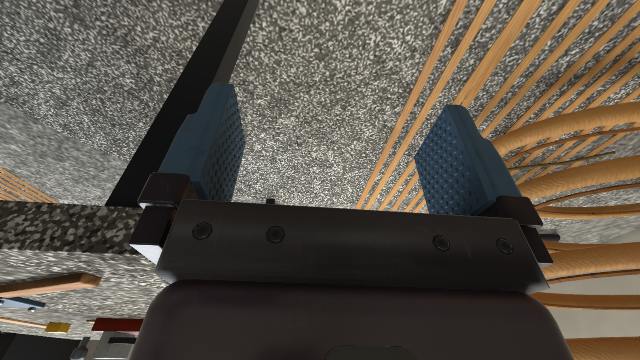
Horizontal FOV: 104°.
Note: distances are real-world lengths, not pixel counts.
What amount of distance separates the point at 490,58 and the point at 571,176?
0.462 m

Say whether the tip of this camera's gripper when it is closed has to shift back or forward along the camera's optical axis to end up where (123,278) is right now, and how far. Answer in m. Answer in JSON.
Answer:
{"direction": "forward", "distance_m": 0.176}

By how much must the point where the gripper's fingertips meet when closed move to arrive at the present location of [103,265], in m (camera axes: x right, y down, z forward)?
(-0.233, 0.116, 0.135)

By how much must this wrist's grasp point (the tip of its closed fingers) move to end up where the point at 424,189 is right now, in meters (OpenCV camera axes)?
(0.045, 0.032, 0.002)

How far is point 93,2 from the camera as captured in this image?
0.760 meters

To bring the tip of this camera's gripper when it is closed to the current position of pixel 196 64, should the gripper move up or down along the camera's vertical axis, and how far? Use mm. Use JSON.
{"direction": "up", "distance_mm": 174}

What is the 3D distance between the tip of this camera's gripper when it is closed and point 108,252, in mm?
250

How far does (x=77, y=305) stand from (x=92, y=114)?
0.997 metres

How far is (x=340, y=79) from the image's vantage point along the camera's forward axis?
95.9cm

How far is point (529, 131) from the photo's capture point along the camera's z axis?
3.061ft

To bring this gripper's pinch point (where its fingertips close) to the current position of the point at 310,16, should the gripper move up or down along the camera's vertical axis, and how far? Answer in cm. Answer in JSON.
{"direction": "up", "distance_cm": 47.9}

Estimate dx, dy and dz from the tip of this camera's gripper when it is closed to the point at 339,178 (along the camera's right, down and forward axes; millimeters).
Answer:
(105, 19, 1343)

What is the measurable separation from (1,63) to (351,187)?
1556mm

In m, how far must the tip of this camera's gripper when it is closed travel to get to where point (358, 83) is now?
0.921

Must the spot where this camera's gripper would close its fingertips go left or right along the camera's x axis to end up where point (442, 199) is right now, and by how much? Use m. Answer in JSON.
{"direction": "right", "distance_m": 0.046}

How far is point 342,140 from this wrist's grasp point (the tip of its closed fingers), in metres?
1.109

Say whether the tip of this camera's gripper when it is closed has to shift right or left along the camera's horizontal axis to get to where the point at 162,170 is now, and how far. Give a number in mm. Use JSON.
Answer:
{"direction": "left", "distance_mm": 58}

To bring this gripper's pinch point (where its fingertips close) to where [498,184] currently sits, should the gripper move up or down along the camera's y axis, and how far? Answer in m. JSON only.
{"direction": "down", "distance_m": 0.029}

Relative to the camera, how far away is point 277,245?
0.203ft

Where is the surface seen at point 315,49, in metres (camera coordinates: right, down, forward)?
(-0.015, -0.446, 0.868)
